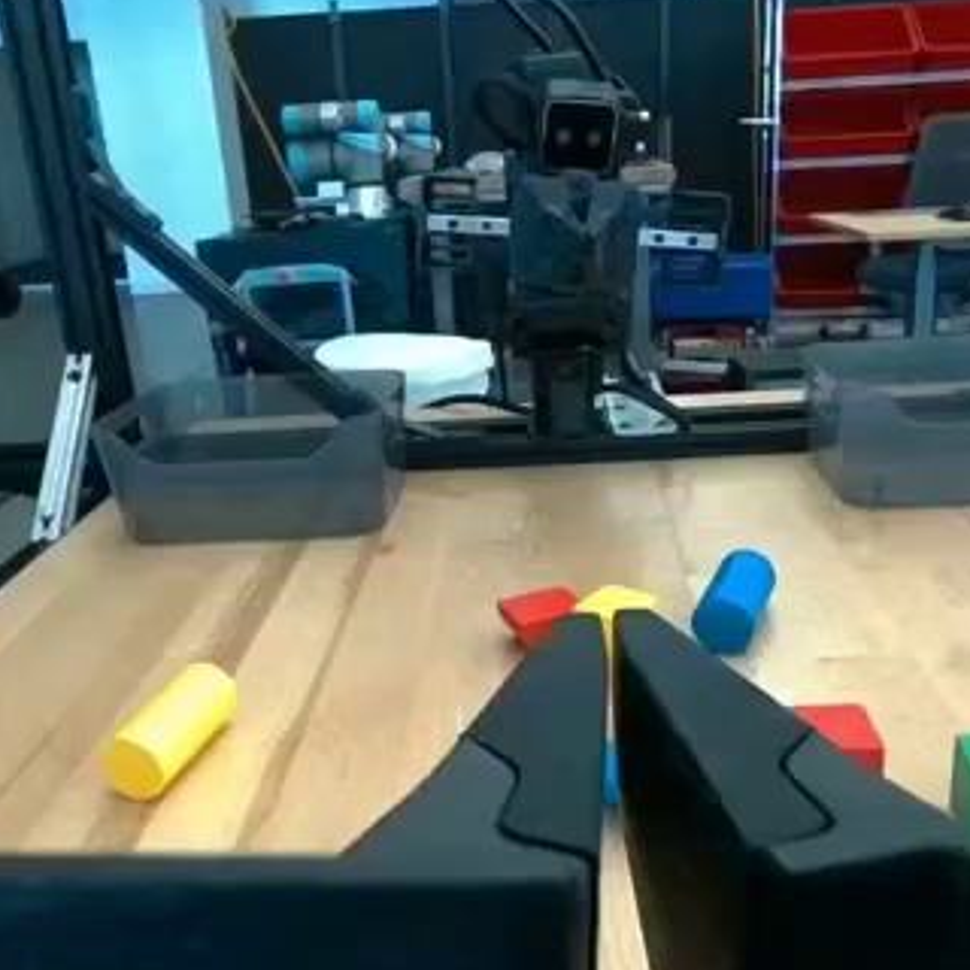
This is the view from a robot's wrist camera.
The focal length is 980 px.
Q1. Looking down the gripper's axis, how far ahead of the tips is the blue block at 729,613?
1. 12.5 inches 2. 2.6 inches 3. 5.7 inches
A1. 1

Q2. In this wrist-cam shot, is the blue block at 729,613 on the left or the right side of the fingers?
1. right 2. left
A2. 1

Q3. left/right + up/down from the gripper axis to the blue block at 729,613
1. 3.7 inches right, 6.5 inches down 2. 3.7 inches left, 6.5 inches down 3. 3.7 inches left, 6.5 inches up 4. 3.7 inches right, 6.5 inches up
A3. 1

